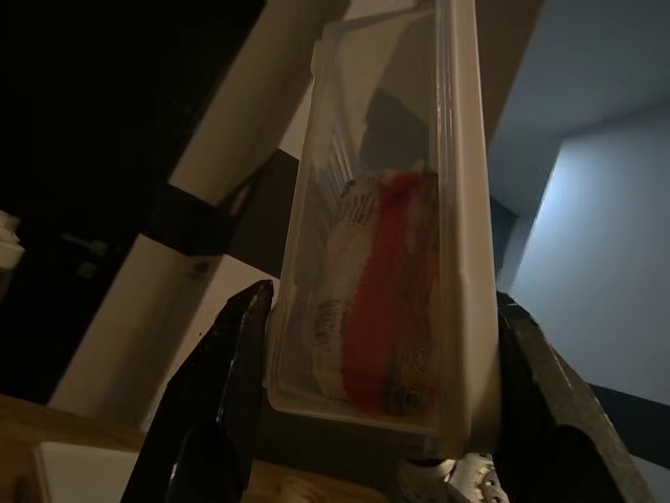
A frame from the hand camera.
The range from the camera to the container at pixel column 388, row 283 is 9.9 centimetres.
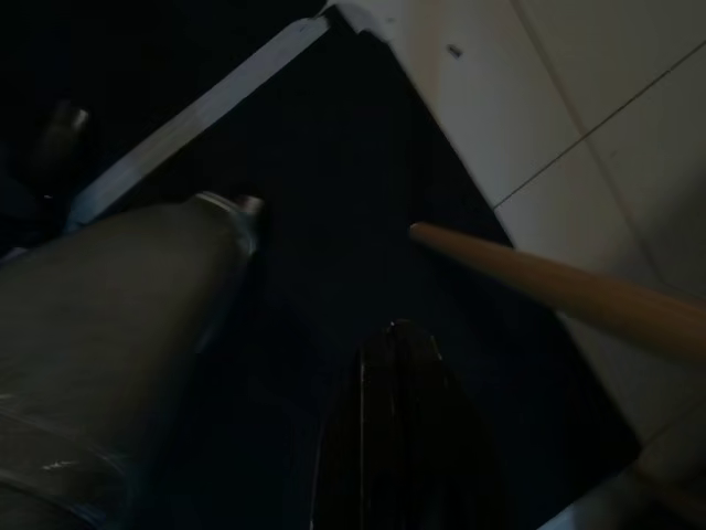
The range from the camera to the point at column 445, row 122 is 58.4 centimetres.
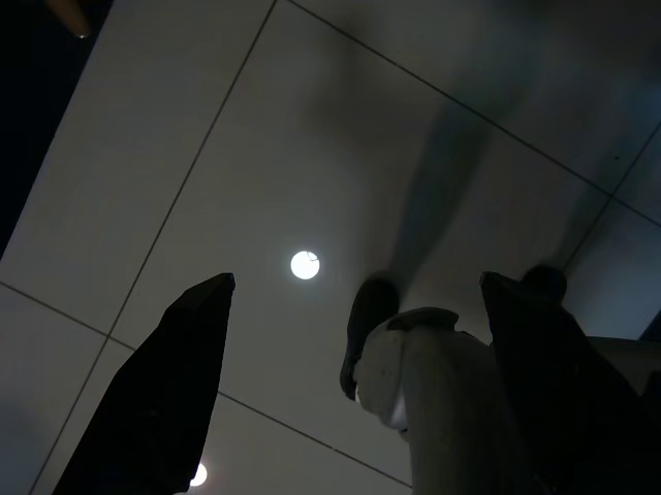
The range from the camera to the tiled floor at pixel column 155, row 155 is 58.4 centimetres.
